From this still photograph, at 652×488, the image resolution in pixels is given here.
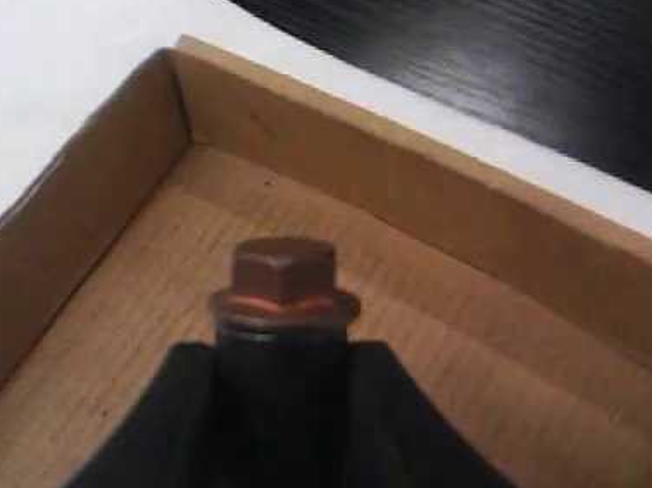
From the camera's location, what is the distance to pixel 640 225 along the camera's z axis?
0.743ft

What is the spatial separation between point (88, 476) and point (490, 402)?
0.144m

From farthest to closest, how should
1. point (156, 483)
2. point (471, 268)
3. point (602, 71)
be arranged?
point (602, 71)
point (471, 268)
point (156, 483)

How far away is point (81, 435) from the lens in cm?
21.7

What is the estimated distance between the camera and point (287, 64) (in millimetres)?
259

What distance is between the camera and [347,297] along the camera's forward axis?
11.3 centimetres

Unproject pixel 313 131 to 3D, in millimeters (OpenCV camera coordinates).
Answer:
(-3, -29, 215)

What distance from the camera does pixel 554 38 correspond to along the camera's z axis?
0.260 metres

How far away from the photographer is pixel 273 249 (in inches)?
4.30

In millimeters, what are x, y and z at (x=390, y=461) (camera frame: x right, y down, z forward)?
(7, 22, 90)

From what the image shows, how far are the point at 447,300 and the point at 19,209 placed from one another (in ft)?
0.365

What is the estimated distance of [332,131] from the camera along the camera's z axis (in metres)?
0.211

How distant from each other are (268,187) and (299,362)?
143 millimetres

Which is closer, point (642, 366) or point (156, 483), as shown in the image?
point (156, 483)

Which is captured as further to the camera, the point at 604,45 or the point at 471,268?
the point at 604,45

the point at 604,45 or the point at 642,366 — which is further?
the point at 604,45

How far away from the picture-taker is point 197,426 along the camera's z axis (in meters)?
0.095

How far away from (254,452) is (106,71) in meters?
0.191

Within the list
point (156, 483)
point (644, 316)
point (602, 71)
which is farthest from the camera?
point (602, 71)

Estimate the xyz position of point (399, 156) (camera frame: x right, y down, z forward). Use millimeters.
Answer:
(18, -21, 203)

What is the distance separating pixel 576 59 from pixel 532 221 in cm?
8.5

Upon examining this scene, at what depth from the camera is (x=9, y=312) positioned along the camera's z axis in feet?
0.706

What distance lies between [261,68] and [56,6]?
10.7cm
